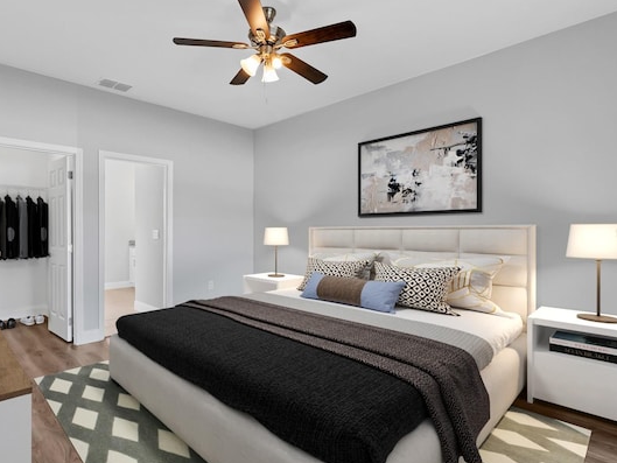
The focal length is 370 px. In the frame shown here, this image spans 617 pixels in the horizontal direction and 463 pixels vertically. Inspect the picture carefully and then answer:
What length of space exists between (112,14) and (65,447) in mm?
2667

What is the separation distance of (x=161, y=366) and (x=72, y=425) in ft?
1.98

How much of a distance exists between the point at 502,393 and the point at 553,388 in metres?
0.50

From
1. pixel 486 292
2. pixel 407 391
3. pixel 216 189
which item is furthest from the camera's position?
pixel 216 189

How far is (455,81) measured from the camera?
333 centimetres

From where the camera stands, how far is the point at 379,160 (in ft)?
12.5

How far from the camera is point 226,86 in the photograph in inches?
145

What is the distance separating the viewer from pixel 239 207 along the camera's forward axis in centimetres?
508

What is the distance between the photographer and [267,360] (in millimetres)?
1714

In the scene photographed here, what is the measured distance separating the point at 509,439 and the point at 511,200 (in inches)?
69.3

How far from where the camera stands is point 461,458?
68.7 inches

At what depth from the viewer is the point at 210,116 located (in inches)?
181

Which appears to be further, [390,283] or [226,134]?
[226,134]

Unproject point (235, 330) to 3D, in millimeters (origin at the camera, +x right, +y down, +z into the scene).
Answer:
(-441, 590, 2175)

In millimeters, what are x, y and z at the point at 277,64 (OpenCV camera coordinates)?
(-211, -1089, 2409)

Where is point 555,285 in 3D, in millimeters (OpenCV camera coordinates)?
(1820, 397, 2850)

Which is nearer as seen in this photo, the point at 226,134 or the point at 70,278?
the point at 70,278

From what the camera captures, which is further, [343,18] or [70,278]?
[70,278]

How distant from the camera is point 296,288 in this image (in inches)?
153

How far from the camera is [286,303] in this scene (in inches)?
116

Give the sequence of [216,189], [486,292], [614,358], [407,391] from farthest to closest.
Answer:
1. [216,189]
2. [486,292]
3. [614,358]
4. [407,391]

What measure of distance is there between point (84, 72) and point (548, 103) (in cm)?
391

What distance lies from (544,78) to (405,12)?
1227mm
